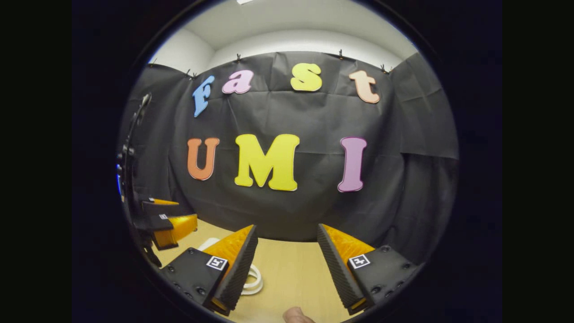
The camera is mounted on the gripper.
### the spot at pixel (249, 143) further than 0.4 m from cam
Answer yes or no.
Yes

### the spot at pixel (392, 198) further than 0.3 m from cam
Answer yes or no.
Yes

### the spot at pixel (245, 200) further than 1 m from cam
Answer yes or no.
No

### the spot at pixel (310, 123) further than 1.7 m from cam
Answer yes or no.
No

### the spot at pixel (265, 91) further than 0.3 m from cam
Answer yes or no.
Yes

### the spot at pixel (337, 141) further than 1.5 m from cam
Answer yes or no.
No

